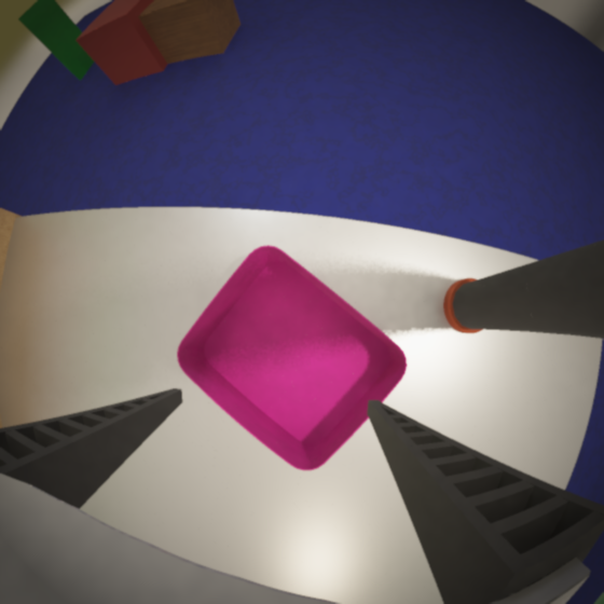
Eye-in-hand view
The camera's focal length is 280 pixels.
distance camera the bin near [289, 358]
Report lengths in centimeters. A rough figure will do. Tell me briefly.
Close to 42 centimeters.
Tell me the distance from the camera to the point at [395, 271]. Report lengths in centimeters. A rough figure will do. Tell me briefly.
Maybe 42 centimeters.
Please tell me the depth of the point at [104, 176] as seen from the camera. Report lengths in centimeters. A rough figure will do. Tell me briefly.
Looks like 120 centimeters.
